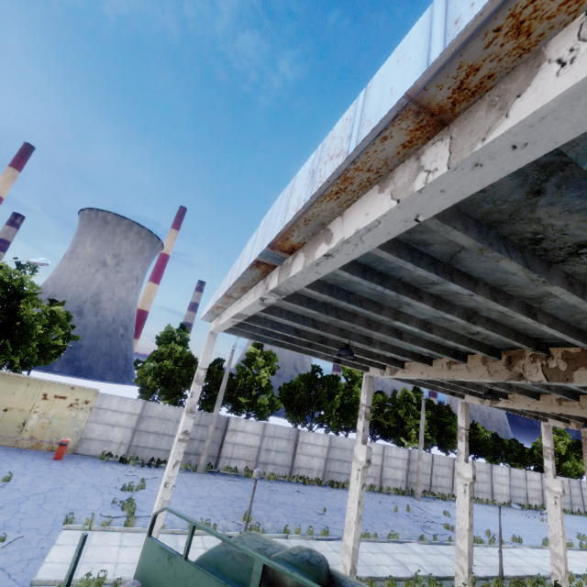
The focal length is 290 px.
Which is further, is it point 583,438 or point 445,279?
point 583,438

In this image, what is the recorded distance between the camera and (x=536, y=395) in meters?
11.9

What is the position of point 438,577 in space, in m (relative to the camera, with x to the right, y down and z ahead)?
(6.35, 12.41, 12.83)

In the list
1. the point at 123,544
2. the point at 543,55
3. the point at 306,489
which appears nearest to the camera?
the point at 543,55

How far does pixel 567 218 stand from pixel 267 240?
346 cm

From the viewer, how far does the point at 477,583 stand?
1326 centimetres

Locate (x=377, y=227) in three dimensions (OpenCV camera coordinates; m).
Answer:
(0.75, -0.59, 2.63)

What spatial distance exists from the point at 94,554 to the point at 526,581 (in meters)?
19.7

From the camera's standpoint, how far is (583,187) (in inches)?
102

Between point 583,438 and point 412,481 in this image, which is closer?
point 583,438

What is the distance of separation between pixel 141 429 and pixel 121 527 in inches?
374

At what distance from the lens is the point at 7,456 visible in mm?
15820

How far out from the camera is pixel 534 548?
19.7m

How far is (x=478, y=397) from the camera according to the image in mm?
13688

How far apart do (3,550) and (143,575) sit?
970 cm

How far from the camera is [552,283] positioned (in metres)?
3.74

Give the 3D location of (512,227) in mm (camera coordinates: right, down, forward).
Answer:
(2480, -754, 3328)

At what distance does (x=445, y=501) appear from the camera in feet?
90.1

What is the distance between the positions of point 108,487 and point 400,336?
53.7 ft

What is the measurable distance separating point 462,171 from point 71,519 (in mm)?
15766

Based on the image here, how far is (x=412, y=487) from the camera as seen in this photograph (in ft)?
90.7

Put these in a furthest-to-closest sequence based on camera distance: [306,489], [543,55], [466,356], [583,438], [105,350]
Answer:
[105,350], [306,489], [583,438], [466,356], [543,55]

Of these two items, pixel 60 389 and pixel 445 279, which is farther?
pixel 60 389
